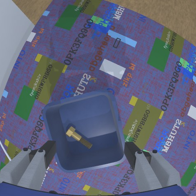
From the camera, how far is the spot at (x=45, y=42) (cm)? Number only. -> 27.1
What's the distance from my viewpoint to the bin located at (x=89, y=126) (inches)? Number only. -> 10.3
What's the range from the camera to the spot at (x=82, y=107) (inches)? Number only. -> 10.4
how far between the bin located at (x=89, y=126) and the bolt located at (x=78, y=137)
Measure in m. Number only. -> 0.031
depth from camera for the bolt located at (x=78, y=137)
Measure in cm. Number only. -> 24.8
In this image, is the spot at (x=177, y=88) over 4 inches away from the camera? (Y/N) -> Y
